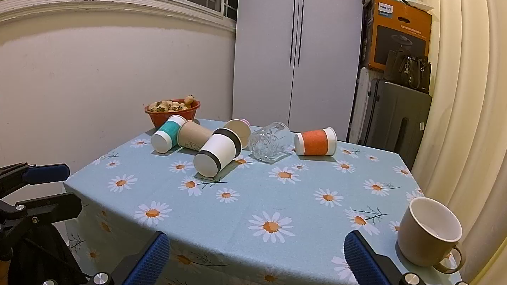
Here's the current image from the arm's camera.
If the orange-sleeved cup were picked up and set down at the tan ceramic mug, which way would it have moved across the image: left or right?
Right.

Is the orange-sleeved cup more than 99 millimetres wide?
No.

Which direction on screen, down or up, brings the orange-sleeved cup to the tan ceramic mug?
Down.

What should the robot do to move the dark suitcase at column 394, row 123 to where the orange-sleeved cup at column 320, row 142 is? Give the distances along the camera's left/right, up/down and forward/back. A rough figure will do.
660 millimetres left; 222 millimetres down; 561 millimetres back.

